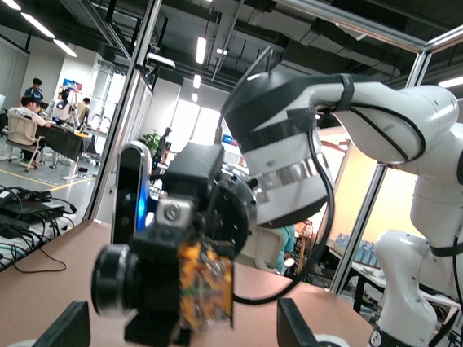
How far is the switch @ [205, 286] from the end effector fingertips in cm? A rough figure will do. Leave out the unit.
3

